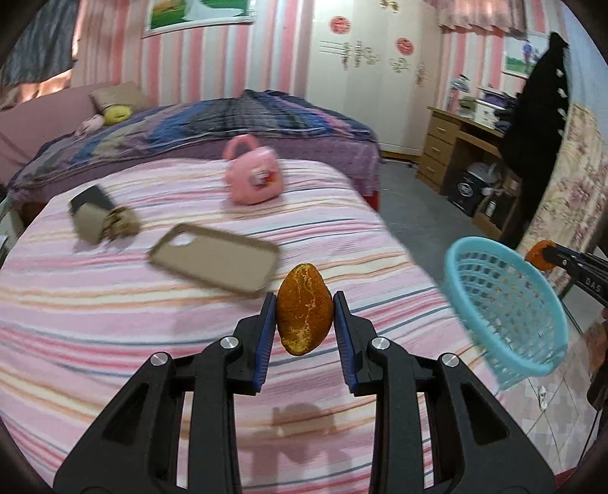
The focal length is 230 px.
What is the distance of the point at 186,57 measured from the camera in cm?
178.3

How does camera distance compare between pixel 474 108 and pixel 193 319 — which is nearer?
pixel 193 319

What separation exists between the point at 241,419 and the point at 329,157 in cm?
92.5

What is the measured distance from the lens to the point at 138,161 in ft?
2.32

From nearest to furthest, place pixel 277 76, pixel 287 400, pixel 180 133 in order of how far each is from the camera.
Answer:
pixel 287 400, pixel 180 133, pixel 277 76

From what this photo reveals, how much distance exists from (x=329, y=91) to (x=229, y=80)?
3.850ft

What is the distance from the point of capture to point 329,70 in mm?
1791

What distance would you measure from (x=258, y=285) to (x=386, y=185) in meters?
1.84

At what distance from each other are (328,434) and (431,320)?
0.461 feet

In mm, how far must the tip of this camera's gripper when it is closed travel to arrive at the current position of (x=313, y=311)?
26

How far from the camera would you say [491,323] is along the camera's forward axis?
12.98 inches

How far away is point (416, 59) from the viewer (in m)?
1.79

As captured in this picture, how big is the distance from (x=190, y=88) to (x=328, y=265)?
9.398 feet

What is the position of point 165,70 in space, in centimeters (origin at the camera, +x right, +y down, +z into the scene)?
(-159.4, -196.5, 180.0)

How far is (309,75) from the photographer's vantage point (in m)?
1.80

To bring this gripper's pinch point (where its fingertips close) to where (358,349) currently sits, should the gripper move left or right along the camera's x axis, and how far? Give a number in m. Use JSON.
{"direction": "right", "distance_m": 0.019}

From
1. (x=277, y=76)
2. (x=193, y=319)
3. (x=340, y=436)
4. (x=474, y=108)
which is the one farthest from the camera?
(x=277, y=76)

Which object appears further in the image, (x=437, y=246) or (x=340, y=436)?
(x=437, y=246)

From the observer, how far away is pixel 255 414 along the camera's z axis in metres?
0.12

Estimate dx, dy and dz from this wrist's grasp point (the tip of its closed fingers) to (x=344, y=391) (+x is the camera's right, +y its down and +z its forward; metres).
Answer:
(0.029, 0.073, 0.011)

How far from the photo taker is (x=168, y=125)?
820mm

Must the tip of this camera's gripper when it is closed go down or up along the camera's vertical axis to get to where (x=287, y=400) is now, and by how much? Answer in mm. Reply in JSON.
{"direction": "down", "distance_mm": 75}

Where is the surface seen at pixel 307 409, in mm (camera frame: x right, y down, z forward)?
(3, 114, 131)

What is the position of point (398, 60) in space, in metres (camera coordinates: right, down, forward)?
(1.013, -1.931, 1.794)

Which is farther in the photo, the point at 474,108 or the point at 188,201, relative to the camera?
the point at 474,108

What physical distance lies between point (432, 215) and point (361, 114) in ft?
4.42

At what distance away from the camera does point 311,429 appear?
11.7cm
